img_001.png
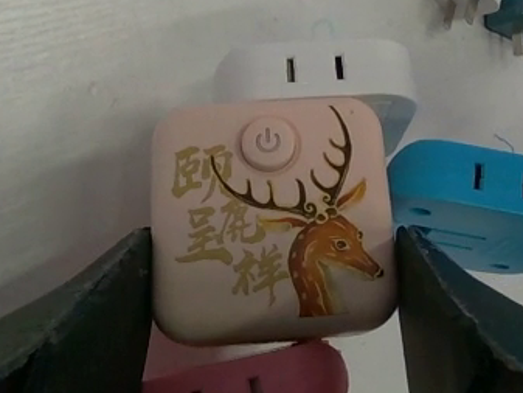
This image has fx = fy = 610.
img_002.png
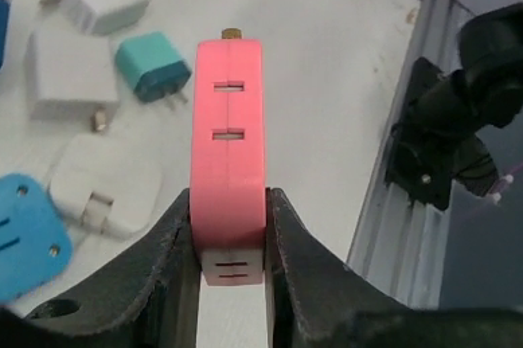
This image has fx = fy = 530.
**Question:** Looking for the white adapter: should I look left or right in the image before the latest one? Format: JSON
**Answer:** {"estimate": "right"}

